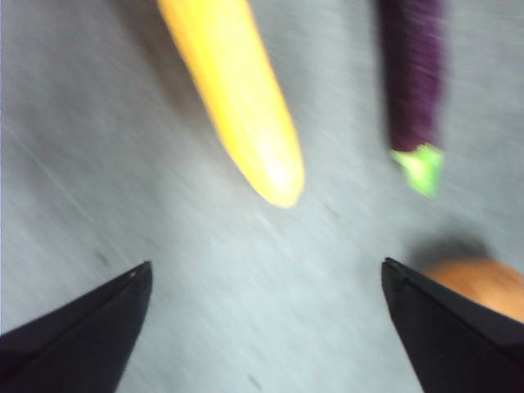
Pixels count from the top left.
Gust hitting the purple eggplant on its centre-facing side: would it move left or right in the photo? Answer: right
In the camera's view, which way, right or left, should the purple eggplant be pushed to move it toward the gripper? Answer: left
